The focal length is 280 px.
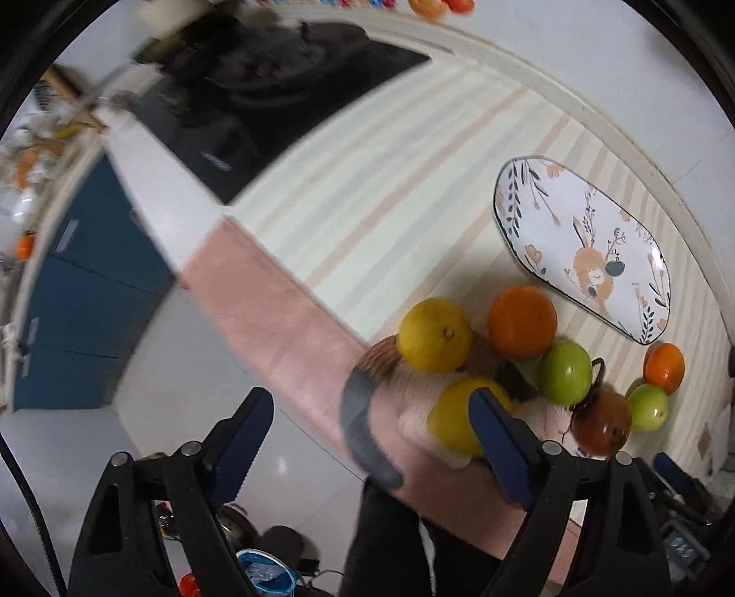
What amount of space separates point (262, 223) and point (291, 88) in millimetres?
237

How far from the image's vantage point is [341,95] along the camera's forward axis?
0.995ft

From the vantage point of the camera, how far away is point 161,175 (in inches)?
12.31

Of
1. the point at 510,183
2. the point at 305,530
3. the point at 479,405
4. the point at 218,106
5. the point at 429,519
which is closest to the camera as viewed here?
the point at 479,405

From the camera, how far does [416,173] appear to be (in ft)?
0.895

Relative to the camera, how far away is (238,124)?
12.20 inches

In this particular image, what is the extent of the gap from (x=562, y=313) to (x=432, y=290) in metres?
0.139

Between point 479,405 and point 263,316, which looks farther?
point 263,316

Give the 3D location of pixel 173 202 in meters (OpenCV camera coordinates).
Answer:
(-0.269, -0.150, 0.297)

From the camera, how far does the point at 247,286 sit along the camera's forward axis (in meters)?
0.264

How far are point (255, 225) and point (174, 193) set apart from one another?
17.0 cm

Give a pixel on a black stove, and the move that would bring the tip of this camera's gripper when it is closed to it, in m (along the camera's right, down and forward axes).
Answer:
(276,91), offset (-0.138, -0.361, 0.175)

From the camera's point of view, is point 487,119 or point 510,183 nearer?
point 510,183

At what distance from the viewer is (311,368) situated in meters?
0.245

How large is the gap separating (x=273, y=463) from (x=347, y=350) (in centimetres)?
99.4

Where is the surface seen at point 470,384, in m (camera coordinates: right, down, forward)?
(0.073, 0.052, 0.190)

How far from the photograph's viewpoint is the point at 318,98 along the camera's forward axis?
0.305 metres

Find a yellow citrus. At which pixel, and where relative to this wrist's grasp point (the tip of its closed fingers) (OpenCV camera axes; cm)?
[460,413], offset (6.2, 3.4, 4.6)

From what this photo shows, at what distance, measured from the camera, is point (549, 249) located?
0.239 m
